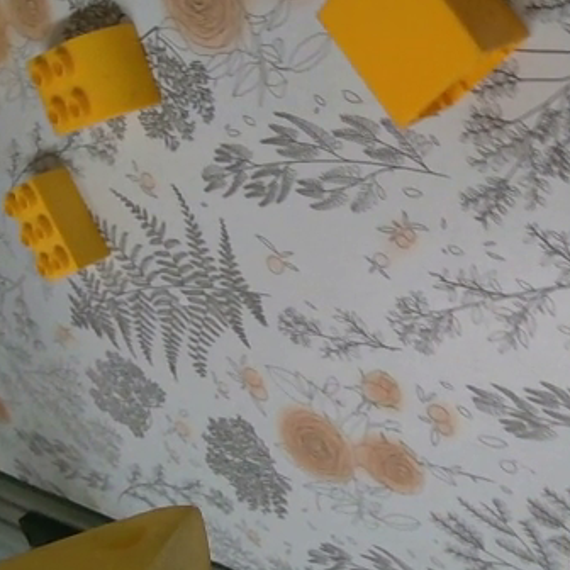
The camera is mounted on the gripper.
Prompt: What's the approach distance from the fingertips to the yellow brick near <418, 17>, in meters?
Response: Approx. 0.103 m.

